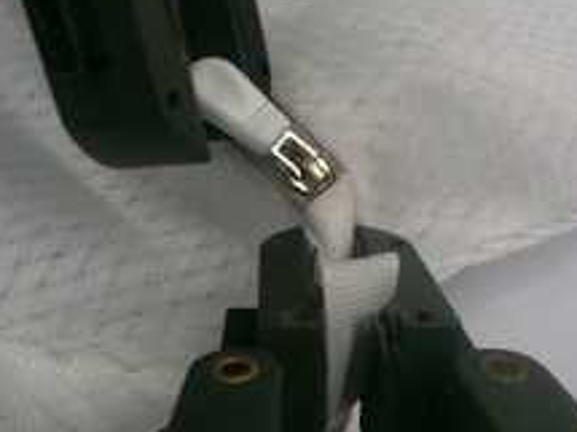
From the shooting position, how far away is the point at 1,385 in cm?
11.7

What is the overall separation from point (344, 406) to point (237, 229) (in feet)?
0.228

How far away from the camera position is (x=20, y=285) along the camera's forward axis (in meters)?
0.129

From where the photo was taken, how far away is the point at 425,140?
160 millimetres

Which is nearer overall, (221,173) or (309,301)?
(309,301)

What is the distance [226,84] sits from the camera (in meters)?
0.117

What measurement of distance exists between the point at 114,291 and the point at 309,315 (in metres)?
0.073

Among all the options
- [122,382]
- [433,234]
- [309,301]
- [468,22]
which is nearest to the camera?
[309,301]

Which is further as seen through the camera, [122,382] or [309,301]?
[122,382]

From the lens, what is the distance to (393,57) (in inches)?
6.52

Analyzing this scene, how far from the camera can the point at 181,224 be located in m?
0.145

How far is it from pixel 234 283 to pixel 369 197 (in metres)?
0.041

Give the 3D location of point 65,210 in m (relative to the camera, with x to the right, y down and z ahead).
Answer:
(-0.054, -0.001, 0.140)

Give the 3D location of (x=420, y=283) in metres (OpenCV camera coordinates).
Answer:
(0.019, 0.010, 0.084)

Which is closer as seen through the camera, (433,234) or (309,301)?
(309,301)

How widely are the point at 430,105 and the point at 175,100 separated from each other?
0.286 feet

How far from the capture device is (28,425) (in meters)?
0.114

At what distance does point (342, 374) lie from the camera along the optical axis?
0.269 ft

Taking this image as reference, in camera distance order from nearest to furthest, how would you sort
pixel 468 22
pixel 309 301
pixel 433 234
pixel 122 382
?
pixel 309 301 < pixel 122 382 < pixel 433 234 < pixel 468 22

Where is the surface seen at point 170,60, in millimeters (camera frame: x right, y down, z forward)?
(-19, -25, 96)

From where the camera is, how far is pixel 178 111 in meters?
0.097

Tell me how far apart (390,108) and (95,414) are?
0.346 feet
